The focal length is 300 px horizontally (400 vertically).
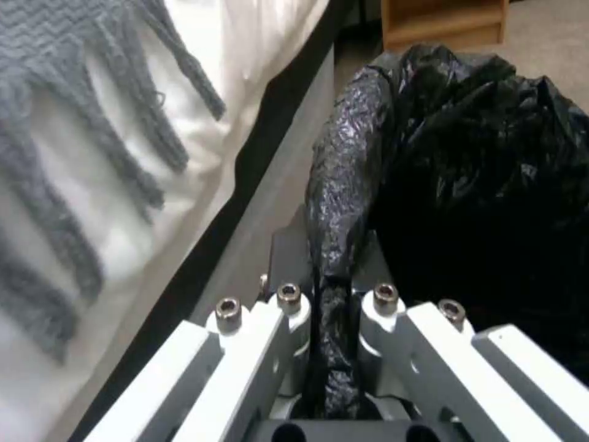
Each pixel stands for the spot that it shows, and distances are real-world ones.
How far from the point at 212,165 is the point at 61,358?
165mm

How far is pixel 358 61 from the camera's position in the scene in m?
1.24

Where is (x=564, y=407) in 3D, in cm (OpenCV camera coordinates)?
(5.4, 2.8, 5.9)

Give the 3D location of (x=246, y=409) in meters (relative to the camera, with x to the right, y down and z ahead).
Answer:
(-0.011, 0.031, 0.065)

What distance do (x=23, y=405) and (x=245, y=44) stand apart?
0.32m

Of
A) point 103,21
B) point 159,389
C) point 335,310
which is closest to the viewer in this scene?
point 159,389

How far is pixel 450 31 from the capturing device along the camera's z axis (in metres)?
1.04

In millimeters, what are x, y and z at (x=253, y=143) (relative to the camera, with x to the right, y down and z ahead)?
(-65, -92, 469)

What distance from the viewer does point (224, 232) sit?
0.41 m

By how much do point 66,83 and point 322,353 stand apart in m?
0.19

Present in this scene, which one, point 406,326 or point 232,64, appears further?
point 232,64

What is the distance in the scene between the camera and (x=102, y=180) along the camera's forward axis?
0.629 ft

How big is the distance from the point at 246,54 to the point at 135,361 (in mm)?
278

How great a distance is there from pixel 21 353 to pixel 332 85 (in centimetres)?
81.2

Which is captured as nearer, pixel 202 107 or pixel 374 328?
pixel 374 328

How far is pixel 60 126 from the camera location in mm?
172

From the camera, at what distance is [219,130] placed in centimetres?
28.8

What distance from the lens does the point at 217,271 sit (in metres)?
0.40

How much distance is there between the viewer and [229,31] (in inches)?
12.66

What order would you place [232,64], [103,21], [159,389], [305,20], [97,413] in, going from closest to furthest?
[159,389]
[103,21]
[97,413]
[232,64]
[305,20]

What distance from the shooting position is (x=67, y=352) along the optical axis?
0.17 metres

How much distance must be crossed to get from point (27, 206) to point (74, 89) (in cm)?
6.3

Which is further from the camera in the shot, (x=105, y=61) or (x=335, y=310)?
(x=105, y=61)
